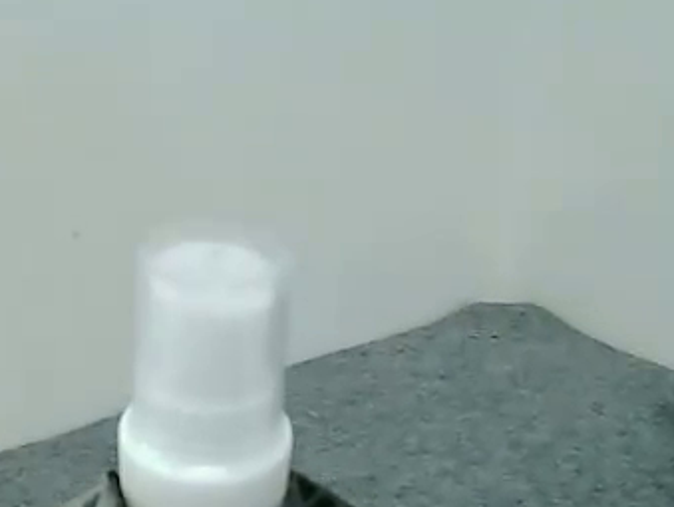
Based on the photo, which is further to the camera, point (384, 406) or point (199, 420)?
point (384, 406)

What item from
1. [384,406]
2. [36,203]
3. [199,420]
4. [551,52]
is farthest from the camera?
[551,52]

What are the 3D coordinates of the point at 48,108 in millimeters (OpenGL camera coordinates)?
(-162, 82, -502)

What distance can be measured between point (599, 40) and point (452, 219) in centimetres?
17.6

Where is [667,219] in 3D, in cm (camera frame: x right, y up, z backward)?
(25.4, 2.4, -73.4)

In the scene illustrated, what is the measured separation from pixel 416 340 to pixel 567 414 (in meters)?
0.15

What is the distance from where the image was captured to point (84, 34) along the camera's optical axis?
1.660 ft

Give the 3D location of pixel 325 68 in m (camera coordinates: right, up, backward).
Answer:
(-0.009, 0.127, -0.638)

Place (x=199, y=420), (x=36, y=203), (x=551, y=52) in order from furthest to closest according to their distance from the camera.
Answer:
(x=551, y=52)
(x=36, y=203)
(x=199, y=420)

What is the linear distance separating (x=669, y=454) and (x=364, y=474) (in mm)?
209

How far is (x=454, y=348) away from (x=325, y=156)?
202 millimetres

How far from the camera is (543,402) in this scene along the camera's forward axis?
2.190 feet

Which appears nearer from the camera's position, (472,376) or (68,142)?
(68,142)

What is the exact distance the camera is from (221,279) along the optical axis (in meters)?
0.12

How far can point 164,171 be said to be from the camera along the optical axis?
0.57 meters

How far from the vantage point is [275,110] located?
2.025 ft

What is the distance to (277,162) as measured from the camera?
0.63 metres

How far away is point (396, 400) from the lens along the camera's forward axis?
0.65 metres

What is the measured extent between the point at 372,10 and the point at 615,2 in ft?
0.67

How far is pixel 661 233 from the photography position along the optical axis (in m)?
0.74

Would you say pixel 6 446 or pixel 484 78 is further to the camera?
pixel 484 78

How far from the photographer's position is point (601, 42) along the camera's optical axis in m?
0.75

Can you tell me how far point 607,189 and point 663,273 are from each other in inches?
3.17
